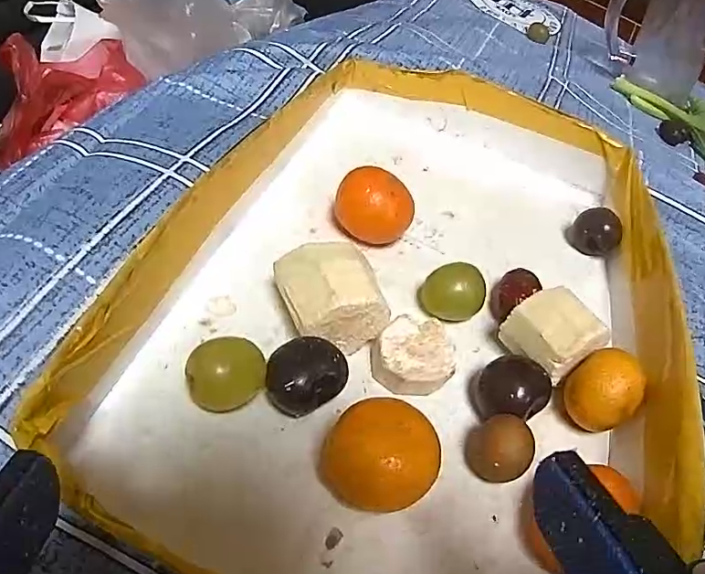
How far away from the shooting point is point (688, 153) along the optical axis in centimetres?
44.0

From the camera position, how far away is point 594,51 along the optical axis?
1.866 ft

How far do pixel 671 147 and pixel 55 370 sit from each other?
50.4cm

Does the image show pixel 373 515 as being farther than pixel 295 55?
No

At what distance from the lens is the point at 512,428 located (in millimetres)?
176

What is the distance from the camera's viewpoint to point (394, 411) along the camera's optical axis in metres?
0.164

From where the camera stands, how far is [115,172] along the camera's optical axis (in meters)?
0.237

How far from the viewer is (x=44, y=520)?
0.086m

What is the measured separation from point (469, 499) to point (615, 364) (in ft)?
0.237

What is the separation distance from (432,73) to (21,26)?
2.556 feet

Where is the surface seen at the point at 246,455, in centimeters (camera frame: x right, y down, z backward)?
(-3.3, 5.3, -17.0)

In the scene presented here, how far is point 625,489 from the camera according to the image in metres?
0.153

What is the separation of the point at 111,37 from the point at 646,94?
636 mm

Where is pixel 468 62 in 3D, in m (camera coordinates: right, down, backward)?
(0.098, -0.184, -0.431)

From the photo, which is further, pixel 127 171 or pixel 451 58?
pixel 451 58

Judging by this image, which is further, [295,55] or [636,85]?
[636,85]

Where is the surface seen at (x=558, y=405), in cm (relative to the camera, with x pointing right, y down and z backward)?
(8.2, 4.6, -20.8)

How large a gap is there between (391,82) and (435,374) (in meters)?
0.205

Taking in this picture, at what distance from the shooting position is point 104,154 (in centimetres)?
24.7

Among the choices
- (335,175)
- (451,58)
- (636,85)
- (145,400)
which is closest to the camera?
(145,400)

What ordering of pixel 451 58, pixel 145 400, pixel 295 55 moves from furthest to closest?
1. pixel 451 58
2. pixel 295 55
3. pixel 145 400

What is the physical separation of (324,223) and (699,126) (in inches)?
16.85

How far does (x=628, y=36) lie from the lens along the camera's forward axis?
39.40 inches
